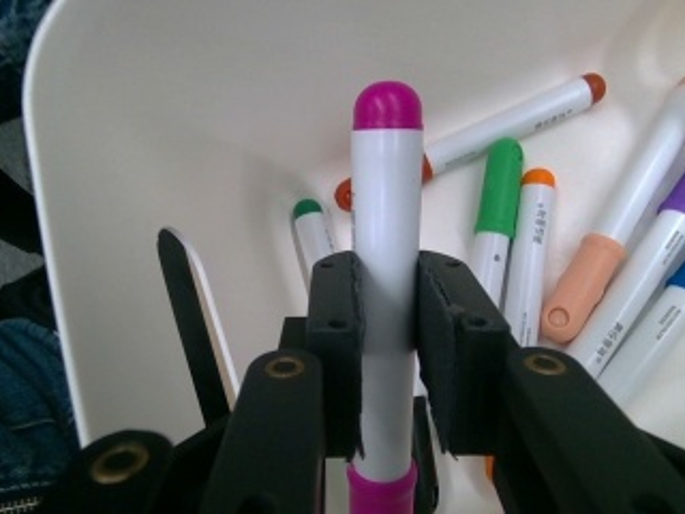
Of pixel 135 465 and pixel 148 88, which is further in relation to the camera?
pixel 148 88

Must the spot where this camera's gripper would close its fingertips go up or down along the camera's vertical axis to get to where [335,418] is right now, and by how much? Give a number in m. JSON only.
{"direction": "down", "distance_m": 0.020}

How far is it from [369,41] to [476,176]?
9.0 cm

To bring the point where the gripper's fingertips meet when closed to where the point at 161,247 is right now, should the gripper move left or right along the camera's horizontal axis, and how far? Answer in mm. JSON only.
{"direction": "left", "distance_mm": 60}

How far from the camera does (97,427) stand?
0.275 feet

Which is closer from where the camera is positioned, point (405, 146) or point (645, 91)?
point (405, 146)

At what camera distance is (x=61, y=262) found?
9.2 cm

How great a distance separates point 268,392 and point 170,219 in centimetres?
9.0

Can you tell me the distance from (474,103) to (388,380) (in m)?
0.155

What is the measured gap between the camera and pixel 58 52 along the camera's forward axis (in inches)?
4.25

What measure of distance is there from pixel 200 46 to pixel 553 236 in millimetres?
166

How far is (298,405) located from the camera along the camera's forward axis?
6.2 cm

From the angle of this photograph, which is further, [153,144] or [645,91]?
[645,91]

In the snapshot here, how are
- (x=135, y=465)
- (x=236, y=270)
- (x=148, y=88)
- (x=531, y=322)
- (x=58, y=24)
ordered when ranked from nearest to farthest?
(x=135, y=465), (x=58, y=24), (x=148, y=88), (x=236, y=270), (x=531, y=322)

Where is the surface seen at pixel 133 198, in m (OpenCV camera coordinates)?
(-0.056, -0.016, 0.126)

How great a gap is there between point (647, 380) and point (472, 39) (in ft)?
0.493

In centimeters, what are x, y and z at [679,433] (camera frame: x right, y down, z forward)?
(13.6, 7.1, 18.4)

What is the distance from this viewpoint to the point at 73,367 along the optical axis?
0.085 m

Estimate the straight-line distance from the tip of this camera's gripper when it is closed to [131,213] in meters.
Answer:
0.068

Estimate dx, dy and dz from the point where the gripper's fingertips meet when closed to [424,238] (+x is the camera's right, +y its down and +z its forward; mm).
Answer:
(30, -15, 109)

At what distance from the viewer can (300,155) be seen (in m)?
0.205

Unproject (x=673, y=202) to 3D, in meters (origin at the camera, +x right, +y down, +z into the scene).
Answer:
(0.139, -0.023, 0.193)

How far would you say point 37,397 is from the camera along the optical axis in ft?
0.940

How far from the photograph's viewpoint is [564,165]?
21.7 centimetres

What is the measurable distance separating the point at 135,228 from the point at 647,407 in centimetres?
20.2

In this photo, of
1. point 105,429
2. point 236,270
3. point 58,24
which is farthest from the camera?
point 236,270

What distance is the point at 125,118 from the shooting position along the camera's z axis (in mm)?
129
